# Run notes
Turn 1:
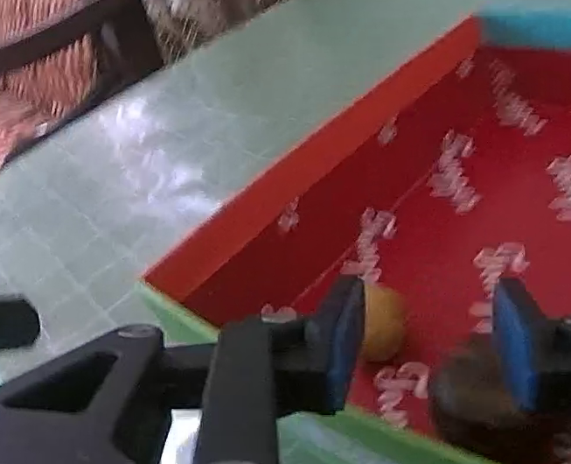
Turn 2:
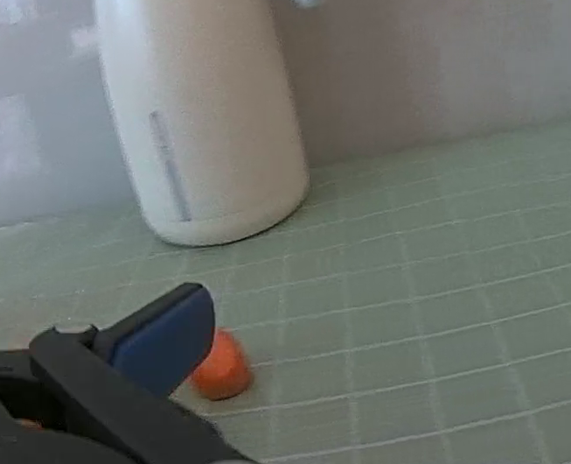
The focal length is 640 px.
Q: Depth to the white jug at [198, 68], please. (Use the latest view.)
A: about 391 millimeters
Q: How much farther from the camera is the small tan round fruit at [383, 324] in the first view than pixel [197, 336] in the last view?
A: 89 millimeters
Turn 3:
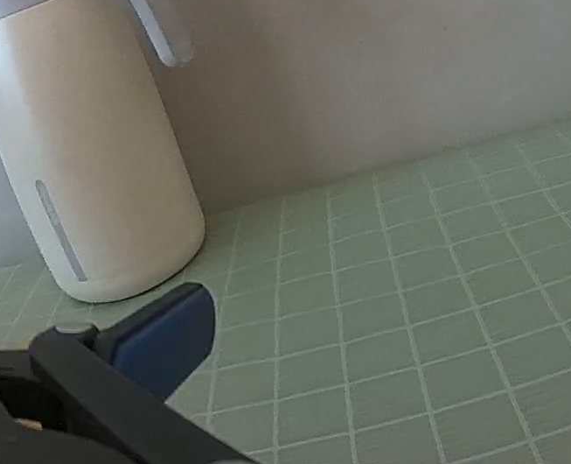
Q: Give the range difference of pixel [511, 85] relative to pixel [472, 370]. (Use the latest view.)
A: about 195 millimeters
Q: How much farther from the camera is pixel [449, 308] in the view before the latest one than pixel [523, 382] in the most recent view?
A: 54 millimeters
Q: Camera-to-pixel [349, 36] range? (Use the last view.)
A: about 476 millimeters
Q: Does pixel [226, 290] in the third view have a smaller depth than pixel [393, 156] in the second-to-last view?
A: yes
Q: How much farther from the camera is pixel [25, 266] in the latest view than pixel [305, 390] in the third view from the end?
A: 461 millimeters
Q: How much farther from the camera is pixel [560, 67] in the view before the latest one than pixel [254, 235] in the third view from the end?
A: 224 millimeters
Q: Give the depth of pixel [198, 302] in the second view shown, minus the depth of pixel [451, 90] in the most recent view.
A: -359 millimeters
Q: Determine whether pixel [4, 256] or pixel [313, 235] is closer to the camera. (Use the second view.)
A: pixel [313, 235]
